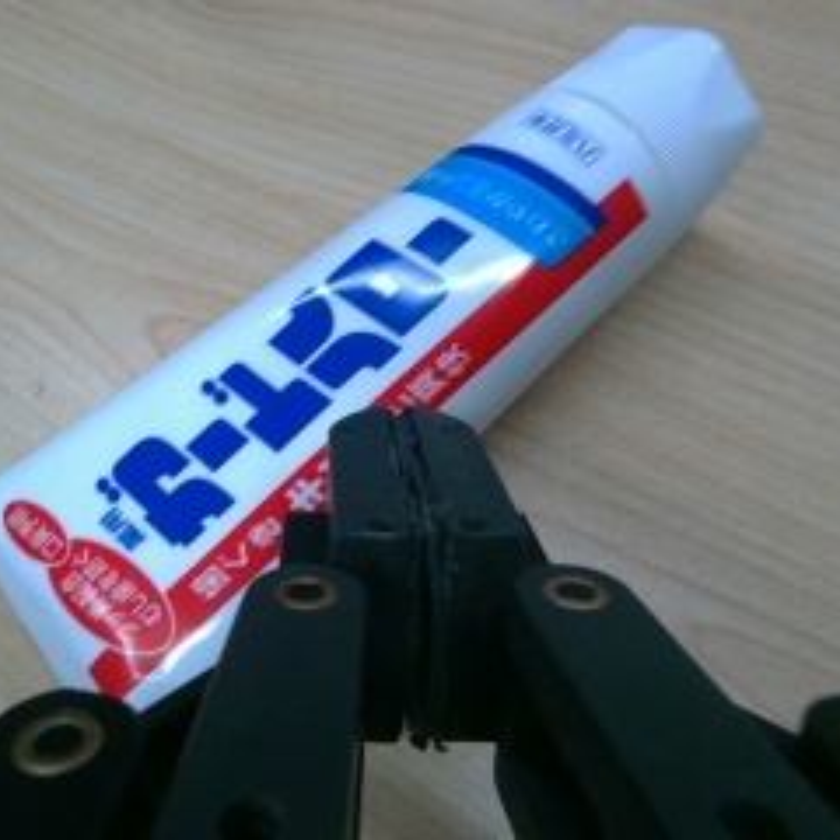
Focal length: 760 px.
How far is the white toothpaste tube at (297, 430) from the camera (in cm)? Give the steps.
Physical span: about 14.7 cm
Edge pixels: (26, 622), (756, 109)
Apparent span = sqrt((756 - 26)^2 + (622 - 109)^2) = 892 px
Distance from the camera = focal length * physical span / apparent span = 760 * 14.7 / 892 = 12.5 cm
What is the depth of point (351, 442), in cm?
9.1
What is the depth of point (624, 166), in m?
0.123
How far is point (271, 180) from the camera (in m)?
0.178
